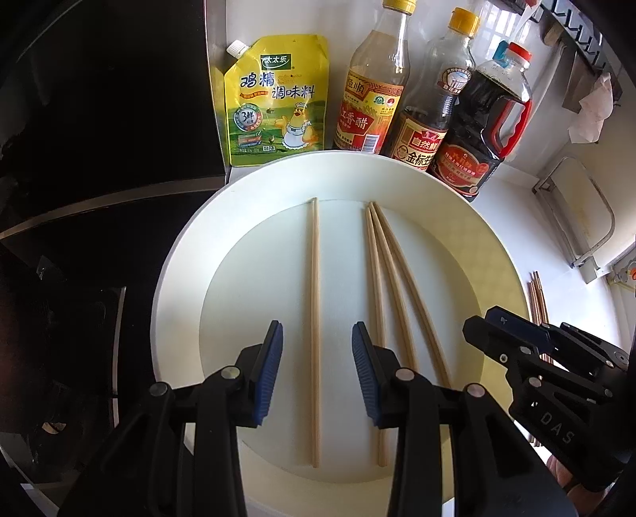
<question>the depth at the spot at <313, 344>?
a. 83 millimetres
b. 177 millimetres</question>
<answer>b. 177 millimetres</answer>
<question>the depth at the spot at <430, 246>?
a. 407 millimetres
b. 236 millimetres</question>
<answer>b. 236 millimetres</answer>
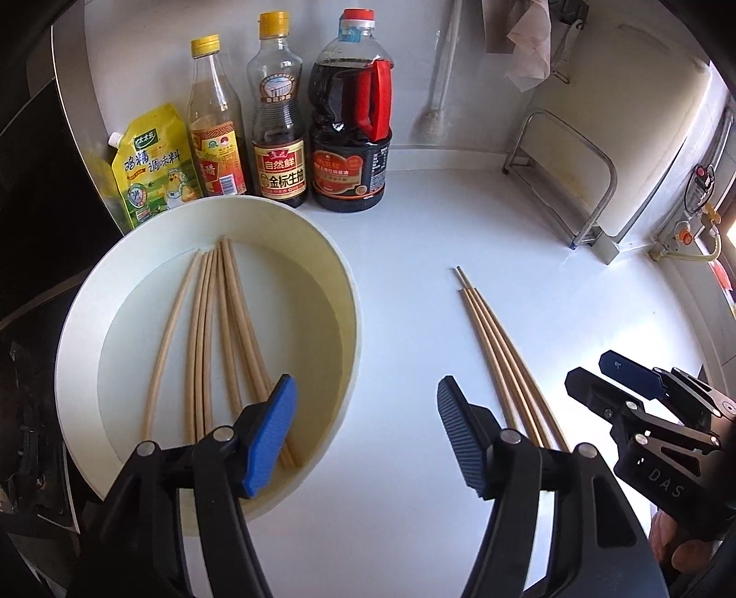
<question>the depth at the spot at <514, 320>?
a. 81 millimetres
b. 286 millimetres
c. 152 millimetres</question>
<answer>b. 286 millimetres</answer>
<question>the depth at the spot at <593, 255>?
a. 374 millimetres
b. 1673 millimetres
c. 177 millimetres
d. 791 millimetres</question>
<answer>a. 374 millimetres</answer>
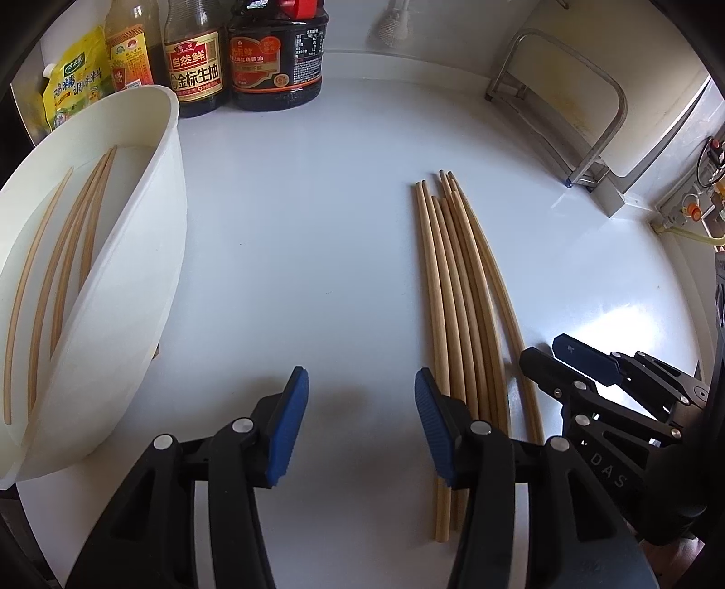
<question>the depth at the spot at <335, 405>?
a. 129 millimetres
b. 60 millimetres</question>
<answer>a. 129 millimetres</answer>
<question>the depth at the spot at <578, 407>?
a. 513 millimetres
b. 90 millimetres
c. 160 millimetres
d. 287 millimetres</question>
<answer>b. 90 millimetres</answer>
